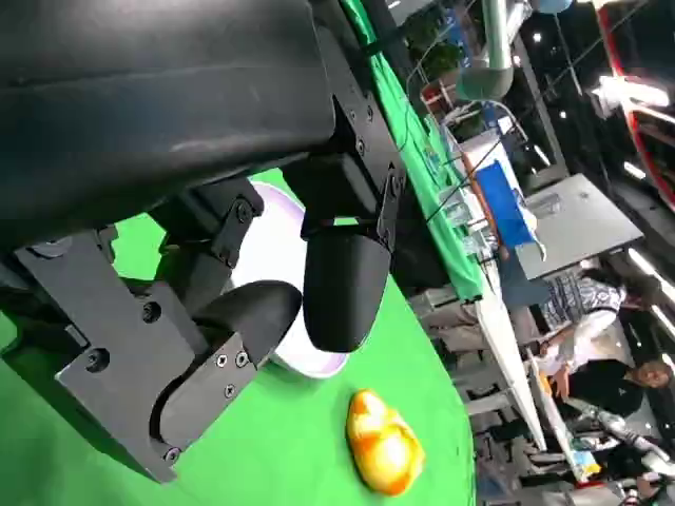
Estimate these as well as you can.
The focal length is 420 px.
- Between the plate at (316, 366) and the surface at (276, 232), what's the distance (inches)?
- 5.5 in
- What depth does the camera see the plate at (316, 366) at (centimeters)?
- 38.7 cm
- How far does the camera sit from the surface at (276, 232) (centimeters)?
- 42.7 cm
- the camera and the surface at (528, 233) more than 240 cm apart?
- no
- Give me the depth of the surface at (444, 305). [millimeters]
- 1103 mm
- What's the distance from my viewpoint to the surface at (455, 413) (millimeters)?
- 738 mm
